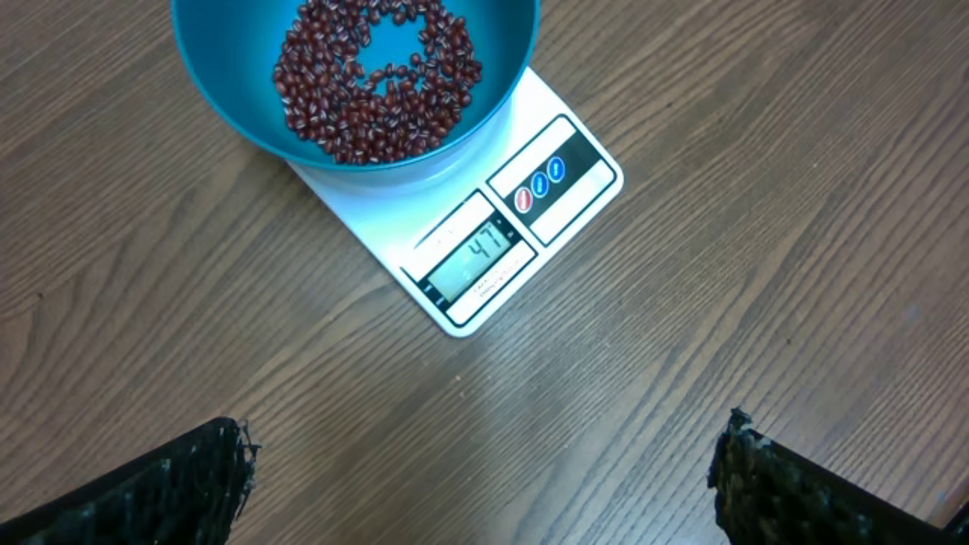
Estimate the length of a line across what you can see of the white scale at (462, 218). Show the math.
Physical span ≈ 15.2 cm
Edge pixels: (375, 254), (552, 89)
Span in the image = √((552 − 375)² + (254 − 89)²) = 242 px
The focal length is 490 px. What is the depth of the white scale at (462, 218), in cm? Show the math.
Depth = focal length × physical span / span in the image = 490 × 15.2 / 242 = 30.8 cm
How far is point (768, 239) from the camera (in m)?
0.333
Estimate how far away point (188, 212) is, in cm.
30.9
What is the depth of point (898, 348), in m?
0.331
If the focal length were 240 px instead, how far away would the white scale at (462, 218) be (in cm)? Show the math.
Depth = focal length × physical span / span in the image = 240 × 15.2 / 242 = 15.1 cm
